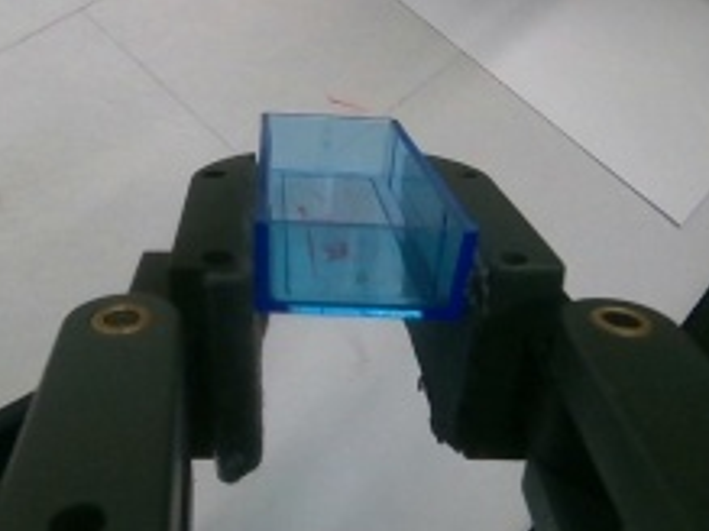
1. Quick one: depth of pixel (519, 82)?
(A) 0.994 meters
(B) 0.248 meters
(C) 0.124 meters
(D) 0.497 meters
B
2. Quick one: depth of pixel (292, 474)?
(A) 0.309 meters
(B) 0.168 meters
B
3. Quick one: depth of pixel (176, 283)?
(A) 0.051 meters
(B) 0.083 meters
B
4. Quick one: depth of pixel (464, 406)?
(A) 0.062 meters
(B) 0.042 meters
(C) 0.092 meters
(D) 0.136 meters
C
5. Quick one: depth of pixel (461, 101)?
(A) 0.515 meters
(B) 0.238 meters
B
